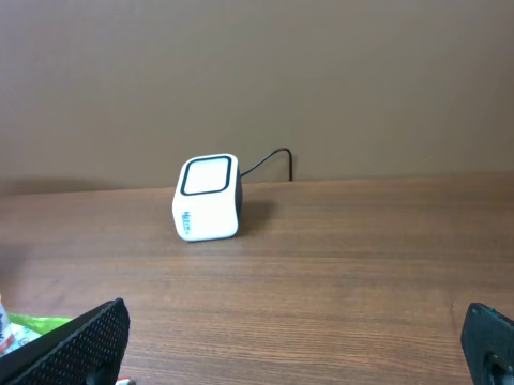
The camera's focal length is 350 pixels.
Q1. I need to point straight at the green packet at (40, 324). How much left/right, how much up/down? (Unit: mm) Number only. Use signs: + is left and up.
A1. +250, -186

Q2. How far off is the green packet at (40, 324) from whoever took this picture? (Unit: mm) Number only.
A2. 335

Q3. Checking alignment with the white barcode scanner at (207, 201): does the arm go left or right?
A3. left

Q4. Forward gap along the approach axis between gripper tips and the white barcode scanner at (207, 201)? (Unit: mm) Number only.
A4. 358

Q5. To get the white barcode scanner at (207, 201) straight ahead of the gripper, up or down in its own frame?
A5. down

